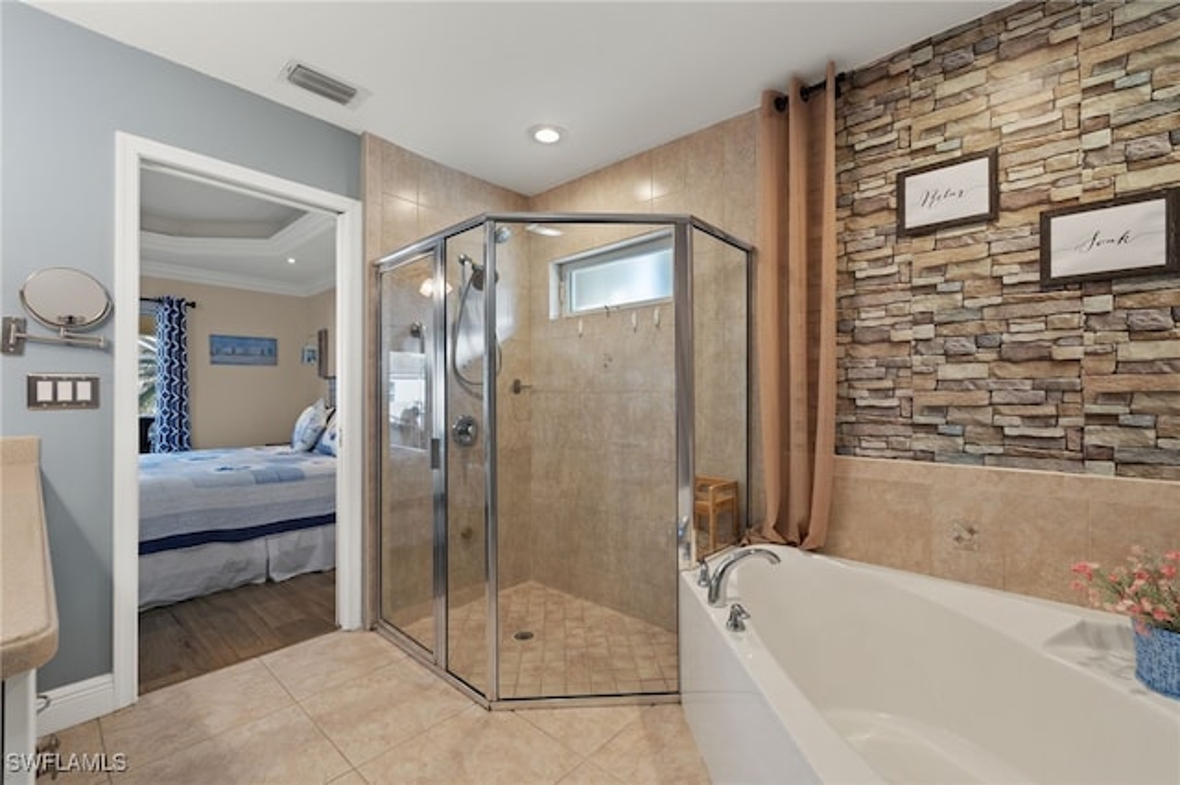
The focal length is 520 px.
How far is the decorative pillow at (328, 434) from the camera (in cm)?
408.6
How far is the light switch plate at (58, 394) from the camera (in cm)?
176.8
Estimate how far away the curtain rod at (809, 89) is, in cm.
211.1
